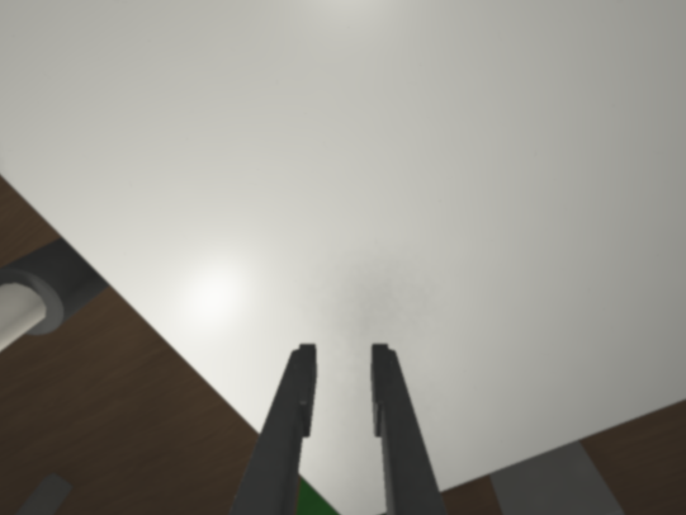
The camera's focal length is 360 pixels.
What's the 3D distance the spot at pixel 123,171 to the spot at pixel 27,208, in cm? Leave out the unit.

140.6

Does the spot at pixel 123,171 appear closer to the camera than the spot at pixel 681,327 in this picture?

yes

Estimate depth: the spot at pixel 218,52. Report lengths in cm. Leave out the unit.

33.6

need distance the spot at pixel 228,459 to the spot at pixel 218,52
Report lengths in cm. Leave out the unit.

213.2

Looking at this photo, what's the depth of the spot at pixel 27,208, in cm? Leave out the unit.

141.7

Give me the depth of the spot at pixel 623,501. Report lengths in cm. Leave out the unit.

206.9

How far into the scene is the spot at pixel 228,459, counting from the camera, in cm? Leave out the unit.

199.0

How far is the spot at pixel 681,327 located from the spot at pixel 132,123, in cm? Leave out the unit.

68.5

